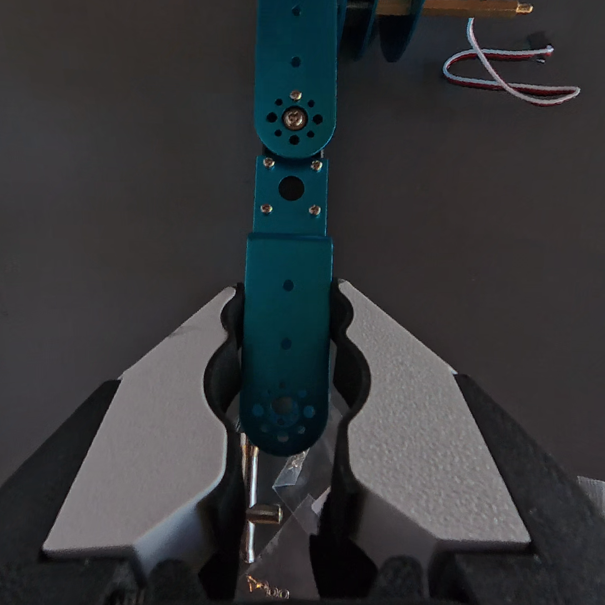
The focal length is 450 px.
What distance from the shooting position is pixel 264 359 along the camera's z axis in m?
0.126

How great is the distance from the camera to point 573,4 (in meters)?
0.256

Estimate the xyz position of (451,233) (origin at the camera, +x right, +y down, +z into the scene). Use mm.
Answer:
(68, -31, 209)

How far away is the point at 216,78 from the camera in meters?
0.229

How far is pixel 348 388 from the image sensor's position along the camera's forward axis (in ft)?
0.352

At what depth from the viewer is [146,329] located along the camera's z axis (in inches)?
7.38

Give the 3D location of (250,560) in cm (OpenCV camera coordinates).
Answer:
(-1.9, 9.4, 15.7)

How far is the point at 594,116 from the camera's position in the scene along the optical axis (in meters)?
0.233

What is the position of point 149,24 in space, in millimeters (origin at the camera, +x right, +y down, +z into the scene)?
(-80, -142, 238)

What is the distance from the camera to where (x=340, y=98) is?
0.754ft

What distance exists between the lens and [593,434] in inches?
7.23

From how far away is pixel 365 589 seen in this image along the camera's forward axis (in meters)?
0.159
